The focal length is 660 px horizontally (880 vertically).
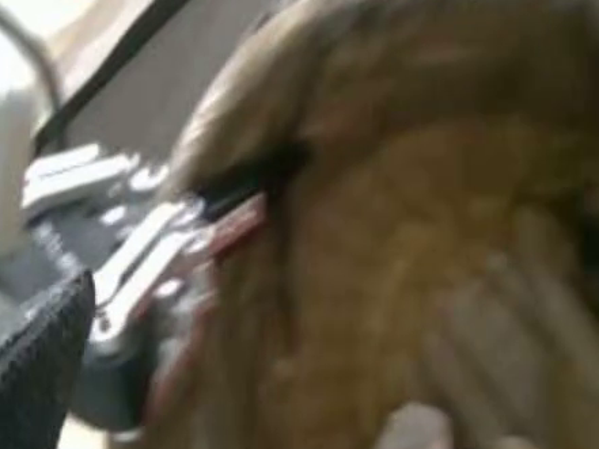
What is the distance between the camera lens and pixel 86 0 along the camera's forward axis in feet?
2.614

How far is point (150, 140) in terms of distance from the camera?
37.72 inches

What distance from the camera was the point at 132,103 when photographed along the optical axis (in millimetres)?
926

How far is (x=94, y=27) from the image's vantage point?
816mm

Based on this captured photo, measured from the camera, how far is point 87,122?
2.907ft

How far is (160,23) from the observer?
0.888 metres
